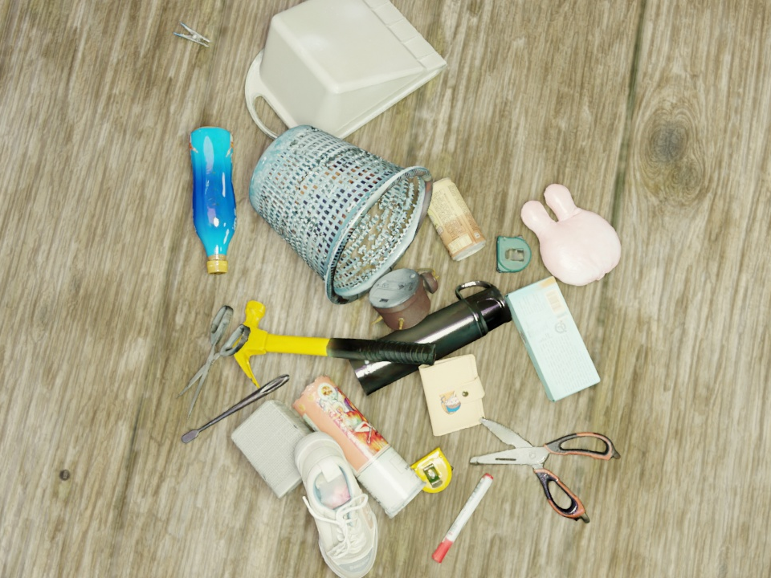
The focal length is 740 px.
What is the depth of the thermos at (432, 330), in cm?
109.3
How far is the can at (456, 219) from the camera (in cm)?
111.1
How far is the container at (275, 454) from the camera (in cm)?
105.4
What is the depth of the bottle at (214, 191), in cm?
110.6
